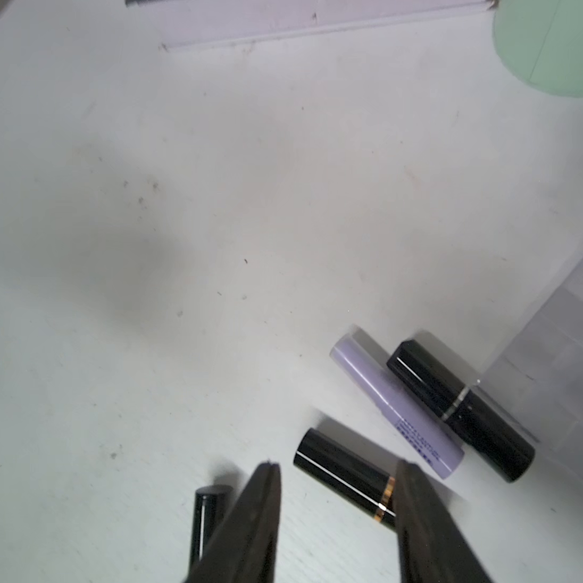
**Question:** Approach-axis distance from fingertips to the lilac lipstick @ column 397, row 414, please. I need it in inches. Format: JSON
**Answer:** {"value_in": 2.8}

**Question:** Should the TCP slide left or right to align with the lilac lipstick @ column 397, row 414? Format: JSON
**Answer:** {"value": "right"}

